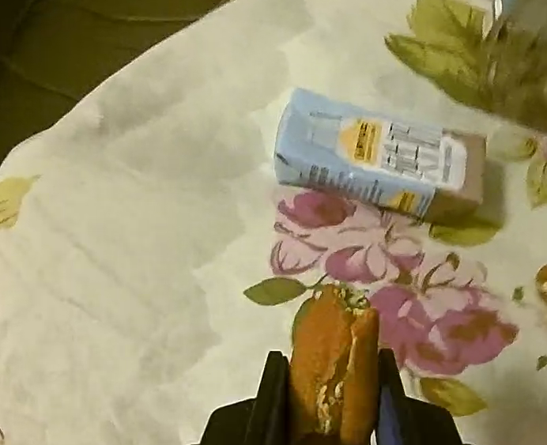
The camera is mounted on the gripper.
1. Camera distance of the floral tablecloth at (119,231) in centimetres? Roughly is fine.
26 cm
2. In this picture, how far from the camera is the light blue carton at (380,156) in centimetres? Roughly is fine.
27 cm
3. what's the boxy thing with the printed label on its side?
a small carton
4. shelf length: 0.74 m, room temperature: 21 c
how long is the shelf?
0.74 m
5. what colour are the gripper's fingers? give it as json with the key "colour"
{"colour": "black"}
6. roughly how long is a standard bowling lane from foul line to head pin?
about 18 metres (60 feet)
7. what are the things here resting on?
a cloth with a flower print
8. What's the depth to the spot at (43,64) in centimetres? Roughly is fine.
63 cm
